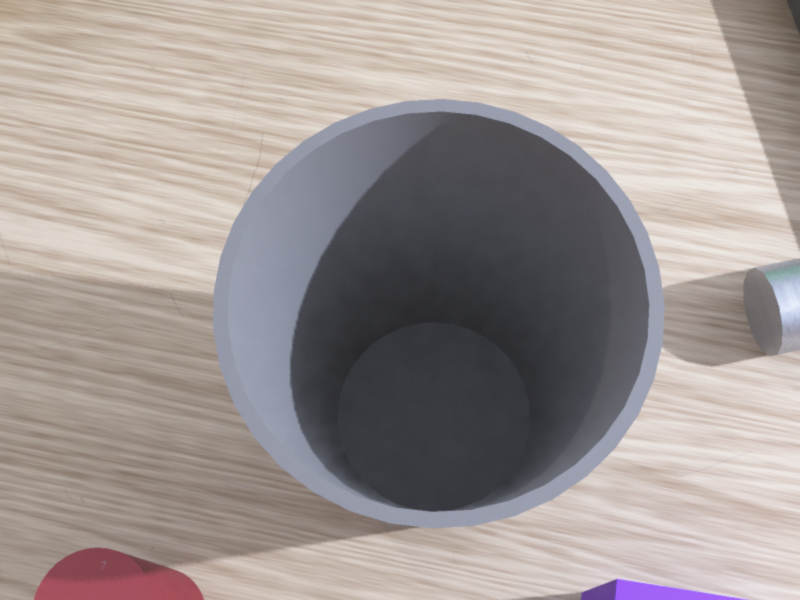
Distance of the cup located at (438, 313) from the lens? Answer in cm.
31 centimeters.
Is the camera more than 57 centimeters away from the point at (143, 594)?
No.
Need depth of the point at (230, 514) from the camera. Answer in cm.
31 centimeters.
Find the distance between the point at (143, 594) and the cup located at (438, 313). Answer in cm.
12 centimeters.
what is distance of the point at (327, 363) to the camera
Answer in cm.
29 centimeters.
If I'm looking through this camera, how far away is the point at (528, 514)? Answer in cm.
31 centimeters.
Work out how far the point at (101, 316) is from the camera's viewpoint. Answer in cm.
33 centimeters.
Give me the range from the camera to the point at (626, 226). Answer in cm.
21 centimeters.
